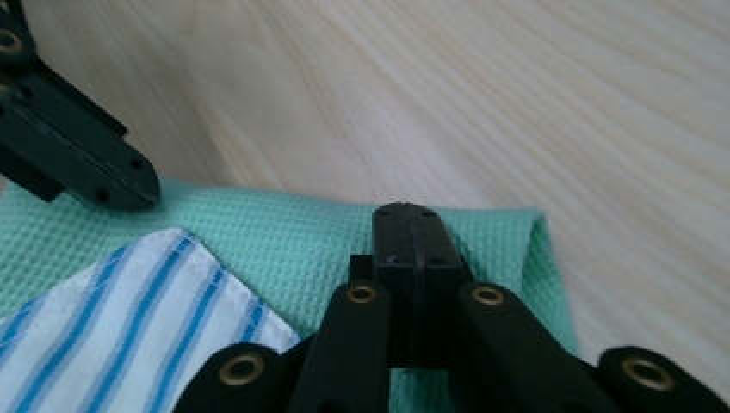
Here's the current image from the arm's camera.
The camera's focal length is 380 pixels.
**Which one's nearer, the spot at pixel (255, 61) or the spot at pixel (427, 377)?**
spot at pixel (427, 377)

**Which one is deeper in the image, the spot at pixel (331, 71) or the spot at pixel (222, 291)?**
spot at pixel (331, 71)

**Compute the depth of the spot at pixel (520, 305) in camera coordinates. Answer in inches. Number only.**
2.5

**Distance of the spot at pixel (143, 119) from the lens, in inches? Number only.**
6.2

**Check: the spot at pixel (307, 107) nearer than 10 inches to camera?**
Yes.

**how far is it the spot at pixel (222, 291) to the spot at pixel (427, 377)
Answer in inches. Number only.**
2.1

